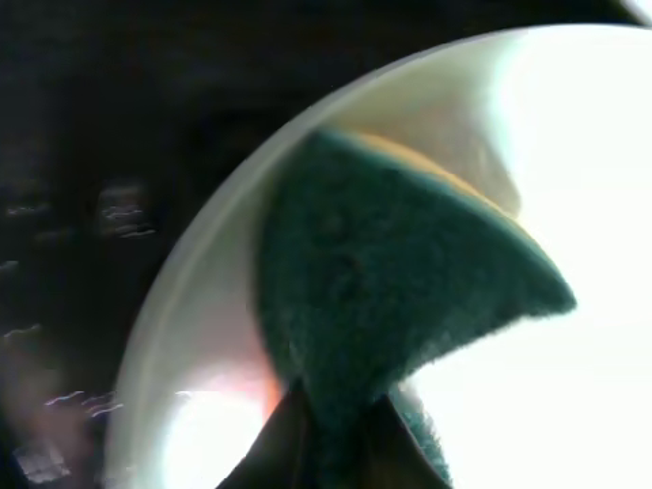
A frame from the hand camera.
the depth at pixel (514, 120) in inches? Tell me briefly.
Depth: 3.7 inches.
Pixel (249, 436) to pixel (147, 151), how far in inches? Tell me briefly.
Close to 2.6 inches.
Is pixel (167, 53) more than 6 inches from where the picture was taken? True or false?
False
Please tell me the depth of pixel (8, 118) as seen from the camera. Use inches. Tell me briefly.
3.5 inches.
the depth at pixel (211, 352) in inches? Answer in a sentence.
It's about 3.8 inches away.
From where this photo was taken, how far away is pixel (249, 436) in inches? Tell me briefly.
3.9 inches.
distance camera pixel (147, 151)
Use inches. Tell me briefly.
3.7 inches from the camera.
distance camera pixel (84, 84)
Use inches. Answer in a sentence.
Pixel (84, 84) sits about 3.5 inches away.
